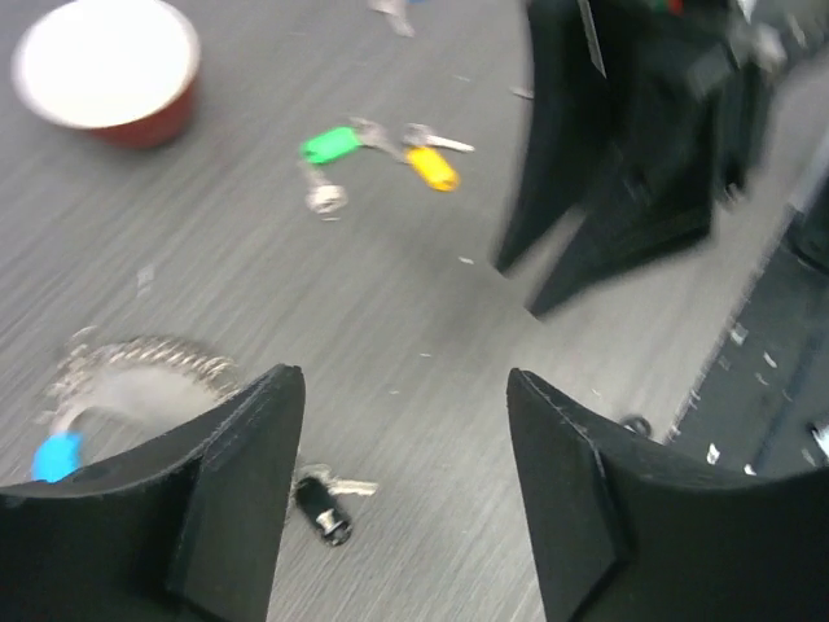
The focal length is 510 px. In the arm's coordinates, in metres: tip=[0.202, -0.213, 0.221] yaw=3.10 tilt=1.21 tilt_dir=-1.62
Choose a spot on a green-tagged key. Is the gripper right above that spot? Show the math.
Green-tagged key: at (338, 141)
Where the gripper would land: (399, 441)
Error right in the image ≈ -0.050 m
Error up in the image ≈ 0.234 m
Image right, in the arm's axes = (cos(yaw), sin(yaw)) = (cos(3.10), sin(3.10)) = (-0.999, 0.042)
Image up, in the arm's axes = (-sin(yaw), cos(yaw)) = (-0.042, -0.999)
Move = error right × image right + error up × image up = -0.050 × (-0.999, 0.042) + 0.234 × (-0.042, -0.999) = (0.040, -0.236) m
Target = tip + move = (0.202, -0.213) + (0.040, -0.236) = (0.242, -0.449) m
Distance to move = √(0.040² + (-0.236)²) = 0.239 m
Lined up (within 0.02 m)? 0.239 ≥ 0.02, so no
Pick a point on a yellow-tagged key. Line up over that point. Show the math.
Yellow-tagged key: at (430, 165)
Where the gripper would land: (399, 441)
Error right in the image ≈ 0.024 m
Error up in the image ≈ 0.214 m
Image right, in the arm's axes = (cos(yaw), sin(yaw)) = (cos(3.10), sin(3.10)) = (-0.999, 0.042)
Image up, in the arm's axes = (-sin(yaw), cos(yaw)) = (-0.042, -0.999)
Move = error right × image right + error up × image up = 0.024 × (-0.999, 0.042) + 0.214 × (-0.042, -0.999) = (-0.033, -0.213) m
Target = tip + move = (0.202, -0.213) + (-0.033, -0.213) = (0.169, -0.426) m
Distance to move = √((-0.033)² + (-0.213)²) = 0.216 m
Lined up before moving (within 0.02 m)? 0.216 ≥ 0.02, so no
